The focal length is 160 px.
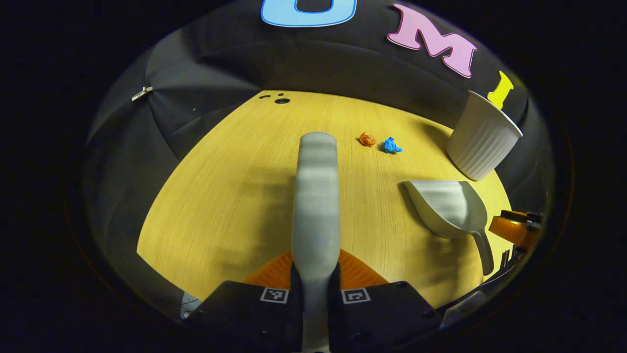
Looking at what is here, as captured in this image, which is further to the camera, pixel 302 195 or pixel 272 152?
pixel 272 152

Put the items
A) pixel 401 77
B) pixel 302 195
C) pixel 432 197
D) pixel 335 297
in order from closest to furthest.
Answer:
1. pixel 335 297
2. pixel 302 195
3. pixel 432 197
4. pixel 401 77

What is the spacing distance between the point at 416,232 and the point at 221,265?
0.996 feet

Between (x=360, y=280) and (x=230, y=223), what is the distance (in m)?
0.198

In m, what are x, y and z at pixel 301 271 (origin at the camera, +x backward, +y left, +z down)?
(-0.091, 0.008, 0.072)

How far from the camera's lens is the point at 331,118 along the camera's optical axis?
407 millimetres

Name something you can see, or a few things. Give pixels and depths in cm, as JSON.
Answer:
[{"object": "desk", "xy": [220, 206], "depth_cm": 21.9}, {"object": "broom", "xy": [316, 196], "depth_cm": 11.6}]

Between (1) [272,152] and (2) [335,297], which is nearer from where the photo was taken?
(2) [335,297]

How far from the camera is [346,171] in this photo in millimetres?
283

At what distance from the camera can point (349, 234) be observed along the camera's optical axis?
20.6 cm

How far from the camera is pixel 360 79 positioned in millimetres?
415

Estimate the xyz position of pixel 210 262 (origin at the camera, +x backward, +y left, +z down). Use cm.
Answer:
(-15.7, 14.6, 13.5)

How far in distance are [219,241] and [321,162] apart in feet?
0.634

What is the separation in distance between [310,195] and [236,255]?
0.514 feet

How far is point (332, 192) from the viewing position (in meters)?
0.119

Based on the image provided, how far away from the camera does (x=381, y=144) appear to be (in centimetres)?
34.9

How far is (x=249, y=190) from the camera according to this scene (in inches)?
9.59

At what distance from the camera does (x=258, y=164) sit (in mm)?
281
